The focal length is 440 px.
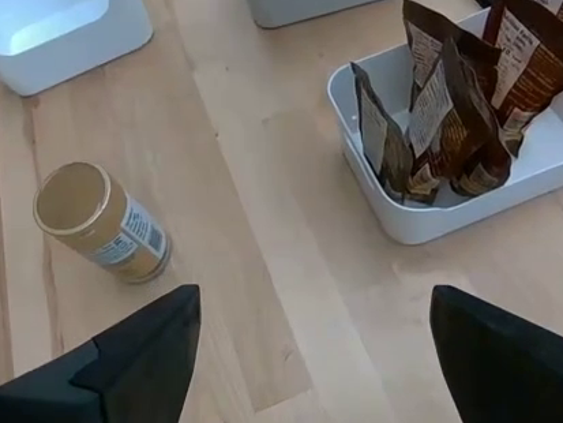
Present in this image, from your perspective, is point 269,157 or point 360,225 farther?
point 269,157

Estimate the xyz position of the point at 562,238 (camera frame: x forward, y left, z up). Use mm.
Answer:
(339, -216, -21)

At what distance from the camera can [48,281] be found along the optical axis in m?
0.399

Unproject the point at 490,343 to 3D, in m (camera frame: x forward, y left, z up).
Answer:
(0.080, -0.038, -0.024)

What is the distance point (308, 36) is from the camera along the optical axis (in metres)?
0.480

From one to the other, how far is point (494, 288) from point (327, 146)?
0.185 meters

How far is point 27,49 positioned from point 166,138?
177 mm

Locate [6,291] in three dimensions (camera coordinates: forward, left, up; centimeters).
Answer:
(40.2, 25.7, -7.4)

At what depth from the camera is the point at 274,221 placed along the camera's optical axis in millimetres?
387

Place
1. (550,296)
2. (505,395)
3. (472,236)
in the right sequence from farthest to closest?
(472,236) → (550,296) → (505,395)

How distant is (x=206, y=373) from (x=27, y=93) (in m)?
0.390

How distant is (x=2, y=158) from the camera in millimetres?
478

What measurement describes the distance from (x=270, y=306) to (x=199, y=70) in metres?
0.278

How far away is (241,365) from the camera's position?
337 millimetres

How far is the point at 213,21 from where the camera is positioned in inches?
20.39

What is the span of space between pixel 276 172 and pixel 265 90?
0.100 m

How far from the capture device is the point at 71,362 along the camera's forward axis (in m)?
0.064

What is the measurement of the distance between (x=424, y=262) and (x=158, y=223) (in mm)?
236

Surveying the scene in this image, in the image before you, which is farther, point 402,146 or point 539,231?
point 539,231

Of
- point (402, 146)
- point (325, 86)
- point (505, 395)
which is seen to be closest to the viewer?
point (505, 395)

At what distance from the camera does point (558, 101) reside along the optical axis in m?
0.374

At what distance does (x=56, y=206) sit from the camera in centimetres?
30.0

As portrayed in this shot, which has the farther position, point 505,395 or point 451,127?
point 451,127
